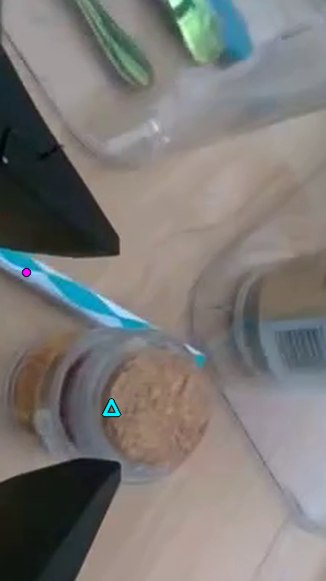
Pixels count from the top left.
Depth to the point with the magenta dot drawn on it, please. 159 millimeters
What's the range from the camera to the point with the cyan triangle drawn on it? 119 millimeters
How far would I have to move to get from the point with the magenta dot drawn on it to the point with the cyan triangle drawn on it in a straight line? 61 millimeters
